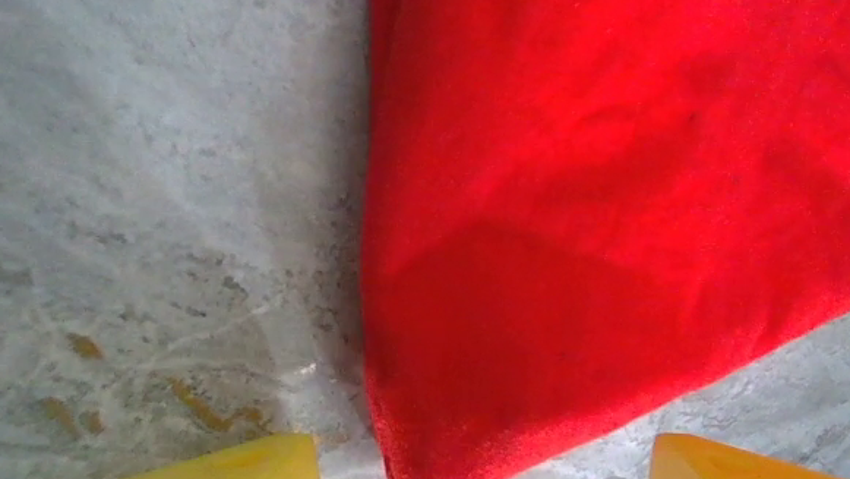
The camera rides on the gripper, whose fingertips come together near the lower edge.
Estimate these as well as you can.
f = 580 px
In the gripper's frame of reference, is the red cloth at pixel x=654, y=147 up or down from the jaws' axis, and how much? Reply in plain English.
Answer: The TCP, moving up or down in the end effector's frame to center on the red cloth at pixel x=654, y=147, needs to go 39 millimeters up.
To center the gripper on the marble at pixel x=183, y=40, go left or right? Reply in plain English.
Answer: The marble at pixel x=183, y=40 lies to the gripper's left.
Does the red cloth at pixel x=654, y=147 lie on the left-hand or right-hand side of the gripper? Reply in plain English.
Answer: Measured against the claw, the red cloth at pixel x=654, y=147 lies right.
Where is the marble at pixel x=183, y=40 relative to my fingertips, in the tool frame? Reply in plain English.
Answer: Using the gripper's own axes, the move from the fingertips to the marble at pixel x=183, y=40 is 38 millimeters left, 65 millimeters up and 6 millimeters forward.
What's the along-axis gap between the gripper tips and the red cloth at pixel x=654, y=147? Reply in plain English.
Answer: Along the gripper's pointing direction, the red cloth at pixel x=654, y=147 lies ahead of the fingertips by 51 millimeters.
